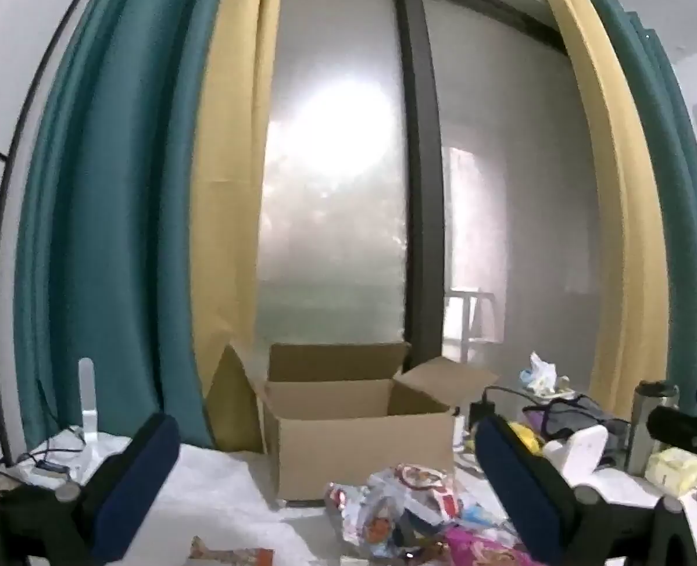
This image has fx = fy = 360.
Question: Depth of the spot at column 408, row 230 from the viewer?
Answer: about 71.3 cm

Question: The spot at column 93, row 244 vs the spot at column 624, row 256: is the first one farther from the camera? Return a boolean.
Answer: false

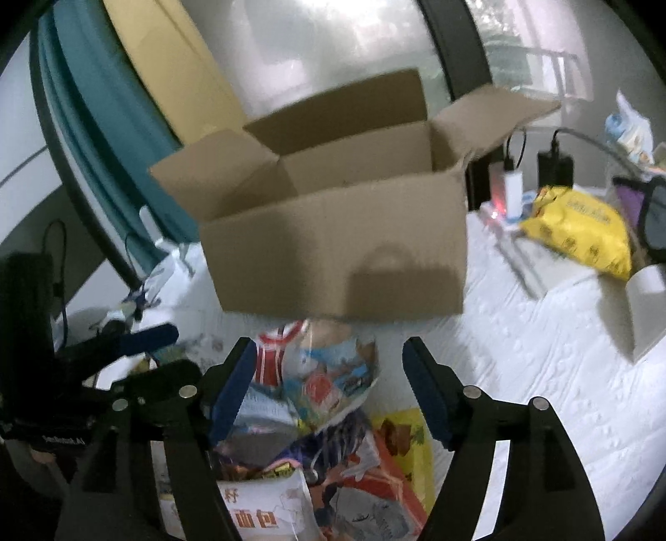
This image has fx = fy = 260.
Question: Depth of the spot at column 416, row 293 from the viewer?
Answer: about 20.0 cm

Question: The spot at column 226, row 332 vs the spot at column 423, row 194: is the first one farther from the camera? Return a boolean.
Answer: true

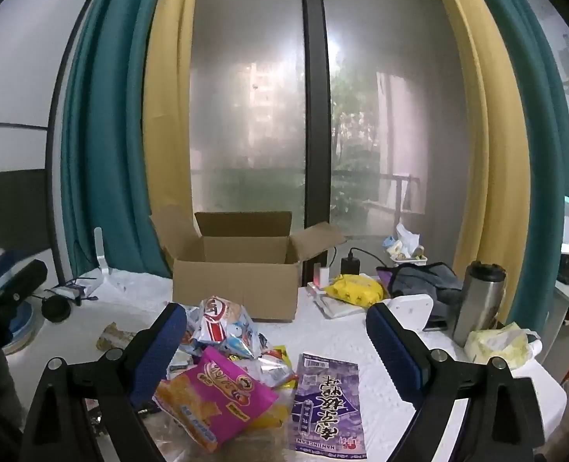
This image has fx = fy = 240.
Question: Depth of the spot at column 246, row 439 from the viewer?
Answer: about 17.3 cm

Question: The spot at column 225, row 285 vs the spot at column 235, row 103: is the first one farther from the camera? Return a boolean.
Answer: false

